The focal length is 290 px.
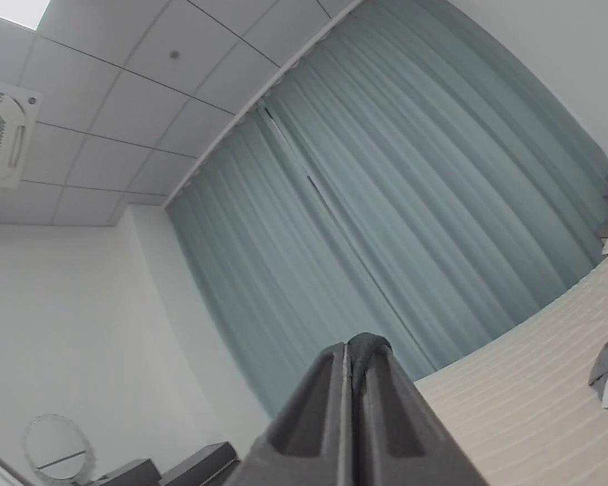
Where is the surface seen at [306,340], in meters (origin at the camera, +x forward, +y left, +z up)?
(2.255, -0.009, -0.762)

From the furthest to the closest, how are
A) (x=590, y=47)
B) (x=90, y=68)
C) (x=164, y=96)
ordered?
(x=164, y=96) → (x=90, y=68) → (x=590, y=47)

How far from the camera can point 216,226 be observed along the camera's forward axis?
271.1cm

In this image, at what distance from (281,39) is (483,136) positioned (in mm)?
1668

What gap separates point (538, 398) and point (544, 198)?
1.218m

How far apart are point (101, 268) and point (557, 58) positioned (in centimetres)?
388.7

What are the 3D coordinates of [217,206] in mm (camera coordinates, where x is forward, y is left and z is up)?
(2698, 818, 328)

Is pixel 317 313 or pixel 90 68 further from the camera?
pixel 317 313

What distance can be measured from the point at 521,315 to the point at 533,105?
1.323 metres

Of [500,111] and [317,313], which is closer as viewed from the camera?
[500,111]

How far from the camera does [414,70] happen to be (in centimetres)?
168.0

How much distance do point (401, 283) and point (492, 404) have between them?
1.042 metres

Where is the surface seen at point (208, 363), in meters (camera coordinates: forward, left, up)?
(2.518, 0.864, -1.079)

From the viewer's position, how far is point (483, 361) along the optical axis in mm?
1193

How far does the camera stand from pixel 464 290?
163.5 cm

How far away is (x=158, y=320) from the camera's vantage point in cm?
253.9

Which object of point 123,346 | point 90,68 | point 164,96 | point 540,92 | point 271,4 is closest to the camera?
point 540,92

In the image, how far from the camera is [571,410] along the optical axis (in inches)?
20.87

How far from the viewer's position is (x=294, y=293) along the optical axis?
228.7cm

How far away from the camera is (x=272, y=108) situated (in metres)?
2.322

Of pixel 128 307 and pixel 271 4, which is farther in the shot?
pixel 128 307

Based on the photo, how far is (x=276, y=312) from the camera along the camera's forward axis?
7.841 ft

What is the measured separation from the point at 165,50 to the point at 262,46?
2.408 ft
